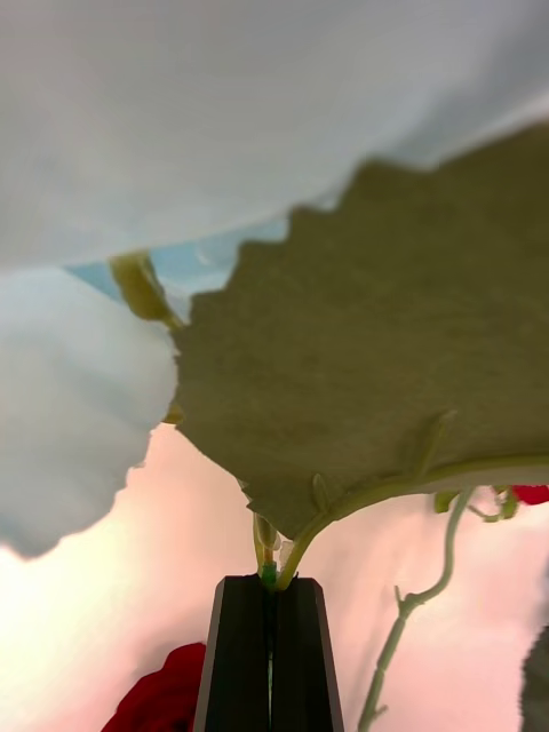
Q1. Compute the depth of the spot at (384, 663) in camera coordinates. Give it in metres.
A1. 0.234 m

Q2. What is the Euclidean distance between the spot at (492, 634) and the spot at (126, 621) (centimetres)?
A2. 22.1 cm

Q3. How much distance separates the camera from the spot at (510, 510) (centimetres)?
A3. 26.5 cm

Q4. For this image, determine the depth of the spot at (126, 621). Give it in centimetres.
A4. 22.7 cm

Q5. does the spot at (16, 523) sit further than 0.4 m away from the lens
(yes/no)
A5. no

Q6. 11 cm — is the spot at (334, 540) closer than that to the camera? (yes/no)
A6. no

